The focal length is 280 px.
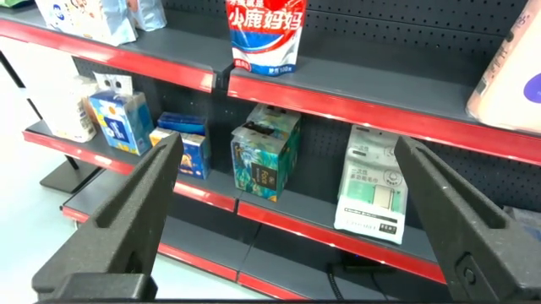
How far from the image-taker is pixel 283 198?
0.80 metres

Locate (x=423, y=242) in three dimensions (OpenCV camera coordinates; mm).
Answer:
(390, 223, 718)

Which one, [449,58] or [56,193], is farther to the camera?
[56,193]

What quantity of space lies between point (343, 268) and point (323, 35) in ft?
2.62

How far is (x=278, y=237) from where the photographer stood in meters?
1.08

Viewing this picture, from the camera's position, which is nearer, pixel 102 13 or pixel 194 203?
pixel 102 13

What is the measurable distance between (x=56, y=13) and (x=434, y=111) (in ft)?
2.59

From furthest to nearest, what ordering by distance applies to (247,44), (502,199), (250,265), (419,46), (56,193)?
(56,193), (250,265), (502,199), (419,46), (247,44)

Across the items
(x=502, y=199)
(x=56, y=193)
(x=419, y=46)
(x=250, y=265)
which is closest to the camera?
(x=419, y=46)

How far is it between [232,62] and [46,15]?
44.9 cm

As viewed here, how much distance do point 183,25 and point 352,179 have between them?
591mm

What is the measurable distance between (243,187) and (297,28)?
0.46 m

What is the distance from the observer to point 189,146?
0.76 m

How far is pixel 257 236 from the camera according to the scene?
3.533 feet

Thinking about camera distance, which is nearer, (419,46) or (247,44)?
(247,44)

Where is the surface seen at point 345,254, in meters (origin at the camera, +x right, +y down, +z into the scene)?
(0.276, 0.370, 1.050)

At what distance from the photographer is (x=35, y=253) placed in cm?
113.7

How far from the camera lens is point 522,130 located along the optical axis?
0.42 m

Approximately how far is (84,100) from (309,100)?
765 millimetres

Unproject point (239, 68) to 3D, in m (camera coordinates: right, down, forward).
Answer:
(-0.064, -0.174, 0.546)

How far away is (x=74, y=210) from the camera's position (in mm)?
1128

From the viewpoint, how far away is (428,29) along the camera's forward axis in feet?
2.03

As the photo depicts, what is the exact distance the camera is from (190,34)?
2.146 feet
